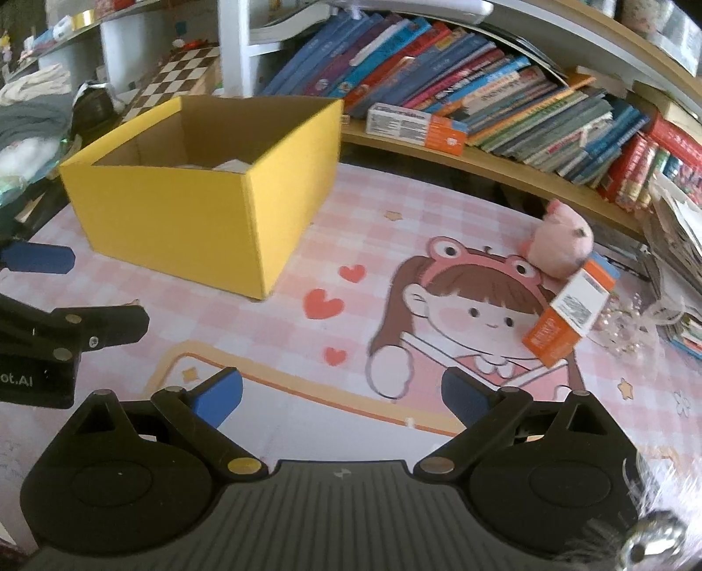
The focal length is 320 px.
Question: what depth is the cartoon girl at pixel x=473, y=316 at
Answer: 282 mm

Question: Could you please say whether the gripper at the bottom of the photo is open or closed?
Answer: It is open.

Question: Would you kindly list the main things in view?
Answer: Yellow box, books, orange-and-white boxes, pink toy, checkered board, papers, printed table cover, gripper

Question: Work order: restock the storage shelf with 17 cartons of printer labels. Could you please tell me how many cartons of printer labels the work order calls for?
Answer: 17 cartons

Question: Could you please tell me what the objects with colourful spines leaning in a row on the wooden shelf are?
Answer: They are books.

